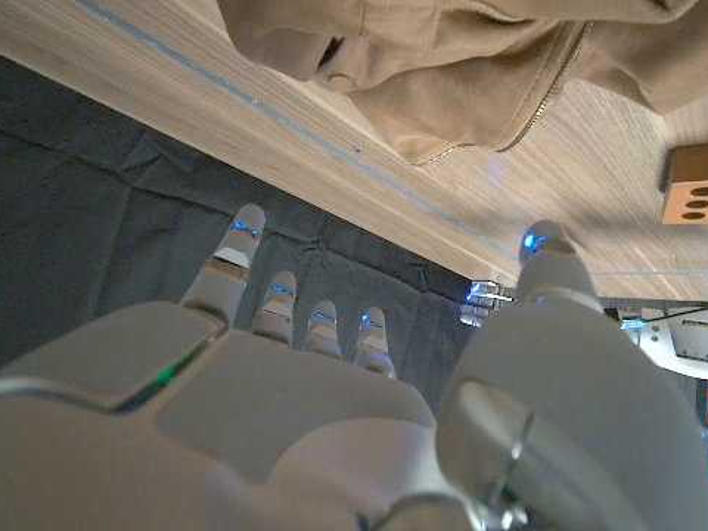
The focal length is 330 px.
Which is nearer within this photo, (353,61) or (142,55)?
(353,61)

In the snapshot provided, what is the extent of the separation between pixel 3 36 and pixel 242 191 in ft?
1.232

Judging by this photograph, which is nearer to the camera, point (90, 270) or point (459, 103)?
point (459, 103)

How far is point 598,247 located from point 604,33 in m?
0.509

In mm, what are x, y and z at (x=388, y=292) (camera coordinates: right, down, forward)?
(110, 79, 994)

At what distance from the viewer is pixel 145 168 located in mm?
696

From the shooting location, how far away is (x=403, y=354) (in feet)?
3.433

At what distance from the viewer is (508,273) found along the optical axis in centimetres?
88.7

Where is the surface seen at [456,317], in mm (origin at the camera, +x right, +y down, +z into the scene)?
(372, 176, 1138)

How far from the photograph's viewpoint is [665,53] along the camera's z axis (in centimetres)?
16.7

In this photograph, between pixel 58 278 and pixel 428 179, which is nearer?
pixel 428 179

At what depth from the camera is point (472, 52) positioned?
0.185 meters

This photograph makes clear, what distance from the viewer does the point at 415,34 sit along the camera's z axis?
0.170m

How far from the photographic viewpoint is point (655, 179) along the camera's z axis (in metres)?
0.361

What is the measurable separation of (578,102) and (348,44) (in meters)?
0.237

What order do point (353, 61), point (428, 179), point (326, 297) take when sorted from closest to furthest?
point (353, 61) → point (428, 179) → point (326, 297)

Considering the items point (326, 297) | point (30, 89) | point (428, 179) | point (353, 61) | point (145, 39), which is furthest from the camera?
point (326, 297)

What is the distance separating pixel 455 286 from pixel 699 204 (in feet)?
2.653

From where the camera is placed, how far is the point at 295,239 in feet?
2.781

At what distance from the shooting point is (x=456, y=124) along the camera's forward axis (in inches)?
9.57

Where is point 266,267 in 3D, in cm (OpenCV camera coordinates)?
(-20.9, 0.6, 82.3)

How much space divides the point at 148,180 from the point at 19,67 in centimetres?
22.2

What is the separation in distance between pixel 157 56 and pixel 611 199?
24.28 inches
